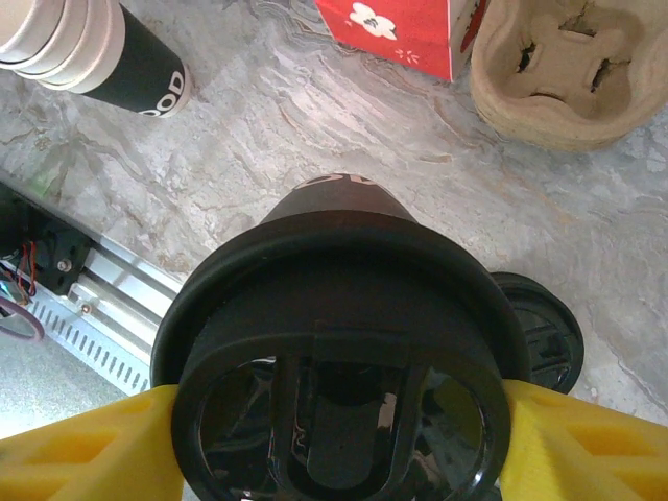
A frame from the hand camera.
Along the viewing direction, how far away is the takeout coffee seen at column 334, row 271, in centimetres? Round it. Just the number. 8
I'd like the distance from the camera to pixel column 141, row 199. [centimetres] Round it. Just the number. 41
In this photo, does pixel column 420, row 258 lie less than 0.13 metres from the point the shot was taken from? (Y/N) Y
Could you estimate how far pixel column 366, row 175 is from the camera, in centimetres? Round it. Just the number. 34
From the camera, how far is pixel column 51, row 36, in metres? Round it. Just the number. 0.25
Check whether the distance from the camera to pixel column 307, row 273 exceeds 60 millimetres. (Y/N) Y
